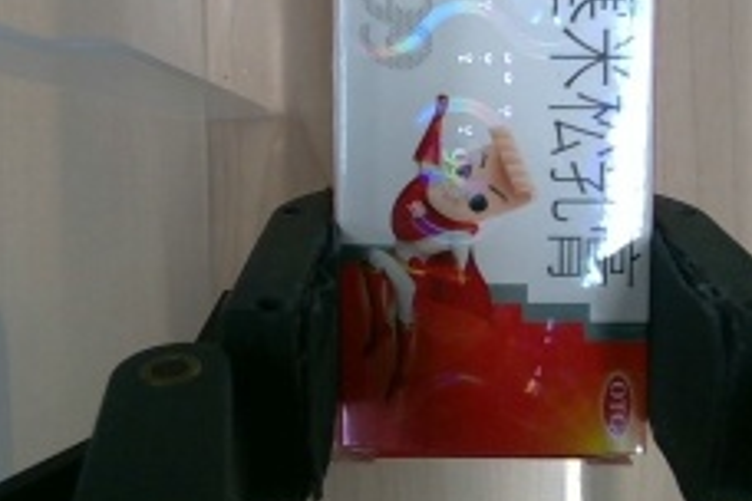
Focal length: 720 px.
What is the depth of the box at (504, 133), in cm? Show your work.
Real size ≈ 4.0 cm
Edges: (334, 133), (651, 133)
Size in the image = 651 - 334 = 317 px
Depth = focal length * real size / size in the image = 720 * 4.0 / 317 = 9.1 cm
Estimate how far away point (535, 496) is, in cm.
17.0
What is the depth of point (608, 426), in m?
0.090
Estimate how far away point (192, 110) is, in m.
0.164
